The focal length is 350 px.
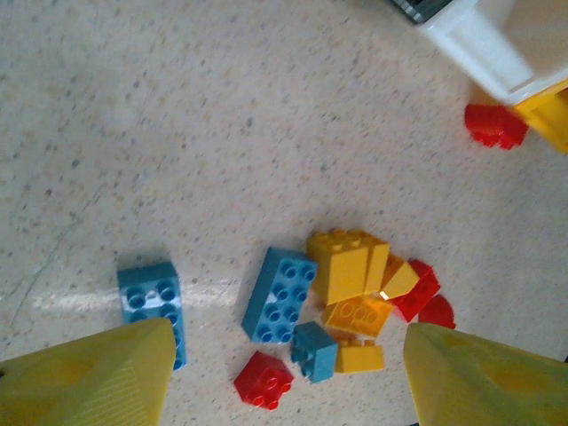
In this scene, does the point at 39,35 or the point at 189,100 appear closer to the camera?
the point at 39,35

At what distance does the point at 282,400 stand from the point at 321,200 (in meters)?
0.178

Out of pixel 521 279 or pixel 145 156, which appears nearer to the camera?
pixel 145 156

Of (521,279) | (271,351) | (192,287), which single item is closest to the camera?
(192,287)

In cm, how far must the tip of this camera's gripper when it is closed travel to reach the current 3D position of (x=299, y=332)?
18.4

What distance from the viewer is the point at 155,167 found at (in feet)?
0.619

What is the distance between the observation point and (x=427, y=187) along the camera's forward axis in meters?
0.300

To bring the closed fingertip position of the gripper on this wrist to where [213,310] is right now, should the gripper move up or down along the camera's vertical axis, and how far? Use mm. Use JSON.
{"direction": "down", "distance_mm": 32}

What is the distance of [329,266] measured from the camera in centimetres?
23.2

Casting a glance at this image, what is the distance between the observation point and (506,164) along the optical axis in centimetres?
34.8

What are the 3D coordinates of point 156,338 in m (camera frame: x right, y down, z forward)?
(-0.031, 0.031, 0.083)

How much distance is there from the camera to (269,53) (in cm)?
19.9

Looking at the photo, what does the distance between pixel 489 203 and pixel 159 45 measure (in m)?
0.339

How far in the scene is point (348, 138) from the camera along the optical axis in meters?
0.244

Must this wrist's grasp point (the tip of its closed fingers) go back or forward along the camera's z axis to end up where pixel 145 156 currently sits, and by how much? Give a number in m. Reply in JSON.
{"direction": "forward", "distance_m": 0.091}

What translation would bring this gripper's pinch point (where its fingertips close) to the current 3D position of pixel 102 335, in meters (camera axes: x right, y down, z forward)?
(-0.043, -0.006, -0.014)

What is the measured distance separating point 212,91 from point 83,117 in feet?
0.216

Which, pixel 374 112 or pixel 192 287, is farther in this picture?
pixel 374 112

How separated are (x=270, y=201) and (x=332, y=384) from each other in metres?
0.199

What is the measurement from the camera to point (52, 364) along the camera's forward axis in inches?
2.71

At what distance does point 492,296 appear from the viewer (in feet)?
1.375

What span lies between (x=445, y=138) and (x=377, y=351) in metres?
0.190

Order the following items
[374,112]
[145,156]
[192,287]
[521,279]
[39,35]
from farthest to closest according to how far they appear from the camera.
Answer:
[521,279], [374,112], [192,287], [145,156], [39,35]

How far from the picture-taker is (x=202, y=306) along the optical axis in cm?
22.9

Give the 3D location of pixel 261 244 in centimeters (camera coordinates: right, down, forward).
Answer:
(-1.5, 2.2, 23.7)

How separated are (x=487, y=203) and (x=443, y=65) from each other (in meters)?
0.161

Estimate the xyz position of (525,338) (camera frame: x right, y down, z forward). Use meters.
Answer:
(0.359, 0.187, 0.508)
